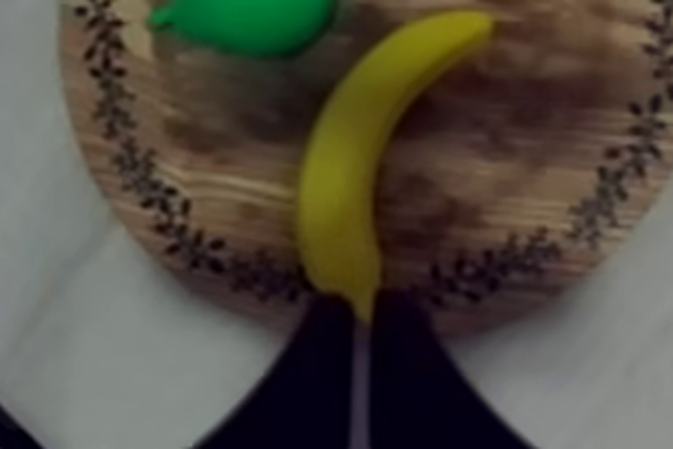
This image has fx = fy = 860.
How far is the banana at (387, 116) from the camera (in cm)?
36.0
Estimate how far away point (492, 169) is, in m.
0.383
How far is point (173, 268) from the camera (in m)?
0.373
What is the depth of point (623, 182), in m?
0.372
